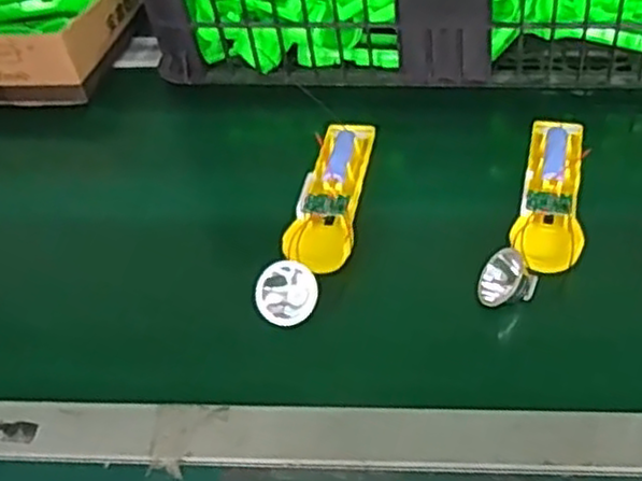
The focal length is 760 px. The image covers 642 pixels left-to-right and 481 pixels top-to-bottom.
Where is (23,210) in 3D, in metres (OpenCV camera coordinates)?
(-0.295, -0.031, 0.799)

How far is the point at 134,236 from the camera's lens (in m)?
0.826

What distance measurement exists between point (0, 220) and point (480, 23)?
505 millimetres

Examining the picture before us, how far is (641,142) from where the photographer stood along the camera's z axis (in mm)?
722

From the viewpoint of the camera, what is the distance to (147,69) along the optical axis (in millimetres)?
808

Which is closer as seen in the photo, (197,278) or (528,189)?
(528,189)

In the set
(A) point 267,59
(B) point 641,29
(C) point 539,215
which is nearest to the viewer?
(C) point 539,215

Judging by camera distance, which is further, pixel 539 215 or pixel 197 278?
pixel 197 278

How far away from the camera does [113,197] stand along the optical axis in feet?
2.684

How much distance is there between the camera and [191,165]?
826mm

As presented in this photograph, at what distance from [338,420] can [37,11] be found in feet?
1.786

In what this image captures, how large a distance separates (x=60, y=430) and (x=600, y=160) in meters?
0.540

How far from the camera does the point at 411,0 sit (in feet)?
2.171

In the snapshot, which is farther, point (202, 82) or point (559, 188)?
point (202, 82)

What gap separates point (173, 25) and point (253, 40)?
0.073 m

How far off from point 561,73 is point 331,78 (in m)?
0.218

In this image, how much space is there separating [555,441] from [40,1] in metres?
0.659

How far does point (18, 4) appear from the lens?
80.4 centimetres

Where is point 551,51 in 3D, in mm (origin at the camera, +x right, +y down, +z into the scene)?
(219, -180, 701)

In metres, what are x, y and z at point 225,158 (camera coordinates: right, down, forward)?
(-0.100, -0.087, 0.823)

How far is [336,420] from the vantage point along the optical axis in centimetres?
49.4

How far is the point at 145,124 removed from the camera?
2.682ft

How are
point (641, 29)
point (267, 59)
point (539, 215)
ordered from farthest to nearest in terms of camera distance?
1. point (267, 59)
2. point (641, 29)
3. point (539, 215)
